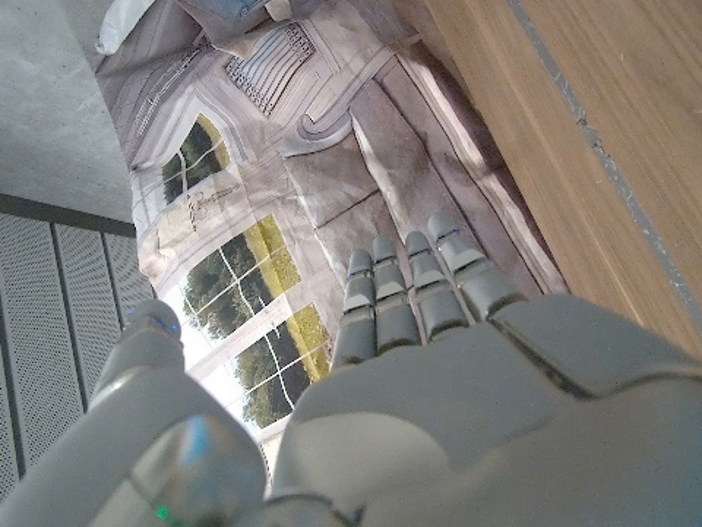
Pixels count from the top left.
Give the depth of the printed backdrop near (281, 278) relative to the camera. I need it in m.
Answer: ~0.631 m
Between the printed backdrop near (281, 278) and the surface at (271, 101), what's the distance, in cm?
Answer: ~37.9 cm
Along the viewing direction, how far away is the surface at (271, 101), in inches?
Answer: ~29.3 in
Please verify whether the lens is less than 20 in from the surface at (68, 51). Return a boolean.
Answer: False
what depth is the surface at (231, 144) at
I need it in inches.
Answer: ~31.2 in
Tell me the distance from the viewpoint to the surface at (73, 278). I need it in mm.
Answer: ~1343 mm
